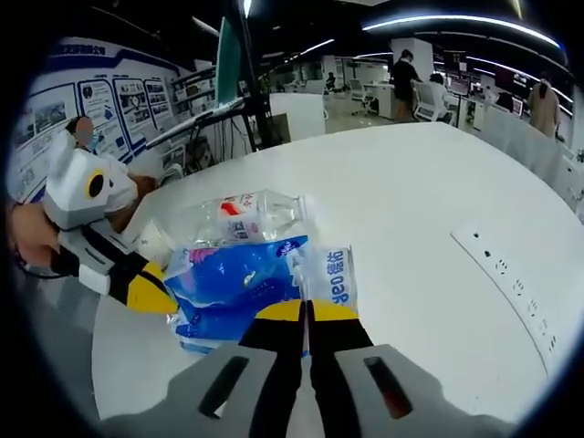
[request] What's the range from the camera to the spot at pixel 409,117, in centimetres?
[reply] 272 centimetres
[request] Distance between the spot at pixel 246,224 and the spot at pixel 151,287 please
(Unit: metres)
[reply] 0.12 metres
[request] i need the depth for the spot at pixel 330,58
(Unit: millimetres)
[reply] 3930 millimetres
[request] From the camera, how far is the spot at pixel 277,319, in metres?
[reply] 0.08 metres
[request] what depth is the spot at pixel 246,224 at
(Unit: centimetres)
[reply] 21 centimetres
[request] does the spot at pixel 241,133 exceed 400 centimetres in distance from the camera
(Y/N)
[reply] N
